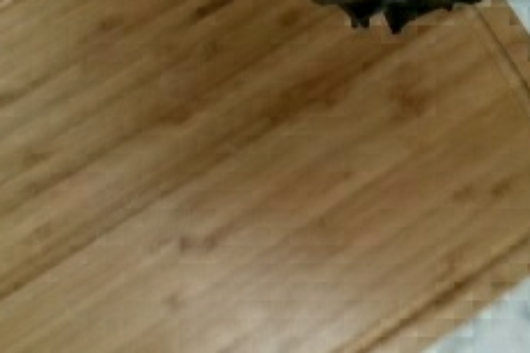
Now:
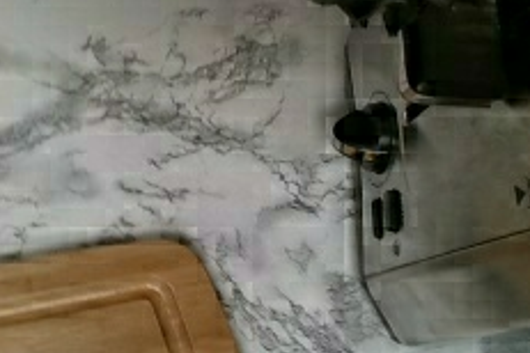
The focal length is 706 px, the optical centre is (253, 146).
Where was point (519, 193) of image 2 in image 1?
out of view
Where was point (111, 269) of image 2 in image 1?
out of view
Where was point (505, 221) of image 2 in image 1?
out of view
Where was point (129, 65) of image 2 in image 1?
out of view
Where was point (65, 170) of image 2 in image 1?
out of view
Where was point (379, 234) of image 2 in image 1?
out of view
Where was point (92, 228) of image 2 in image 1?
out of view
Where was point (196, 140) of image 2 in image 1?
out of view
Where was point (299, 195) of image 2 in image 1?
out of view
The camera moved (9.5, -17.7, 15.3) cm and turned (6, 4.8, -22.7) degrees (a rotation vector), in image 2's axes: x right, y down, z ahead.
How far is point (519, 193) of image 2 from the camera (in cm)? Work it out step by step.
Match in image 1: out of view, so can't triangulate
Depth ≈ 18.7 cm
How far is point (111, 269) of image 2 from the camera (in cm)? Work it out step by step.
Match in image 1: out of view, so can't triangulate
Depth ≈ 28.3 cm
